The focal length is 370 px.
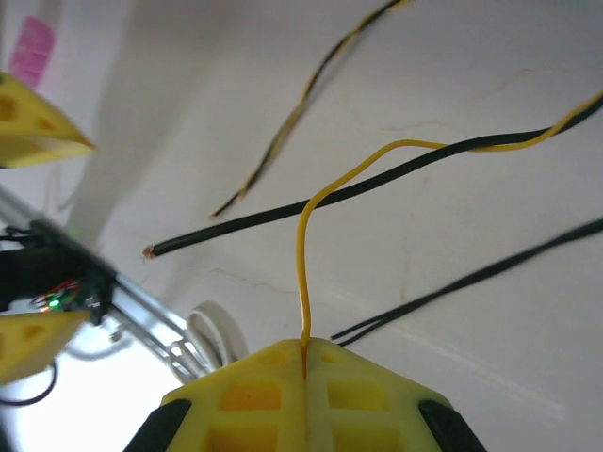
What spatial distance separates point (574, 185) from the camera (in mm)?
189

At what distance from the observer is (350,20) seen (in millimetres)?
250

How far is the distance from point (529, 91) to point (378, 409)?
0.198 meters

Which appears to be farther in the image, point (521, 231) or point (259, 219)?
point (259, 219)

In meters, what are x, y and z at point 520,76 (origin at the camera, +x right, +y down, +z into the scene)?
(0.120, -0.081, 0.199)

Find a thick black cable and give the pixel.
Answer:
(330, 198)

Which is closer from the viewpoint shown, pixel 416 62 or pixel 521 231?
pixel 521 231

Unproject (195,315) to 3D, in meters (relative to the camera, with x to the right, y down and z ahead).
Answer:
(-0.099, 0.086, 0.353)

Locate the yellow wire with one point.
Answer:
(304, 273)

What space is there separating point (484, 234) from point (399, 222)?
5.1cm

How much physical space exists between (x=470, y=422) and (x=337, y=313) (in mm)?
105

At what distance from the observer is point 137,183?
391 millimetres

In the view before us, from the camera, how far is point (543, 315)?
20.0 centimetres

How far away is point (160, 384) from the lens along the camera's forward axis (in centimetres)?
39.0

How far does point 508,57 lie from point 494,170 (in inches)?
2.43

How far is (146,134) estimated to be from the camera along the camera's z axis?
1.239 ft

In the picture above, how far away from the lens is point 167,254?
1.215 ft

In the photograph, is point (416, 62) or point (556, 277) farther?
point (416, 62)

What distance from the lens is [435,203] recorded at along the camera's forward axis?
227 mm
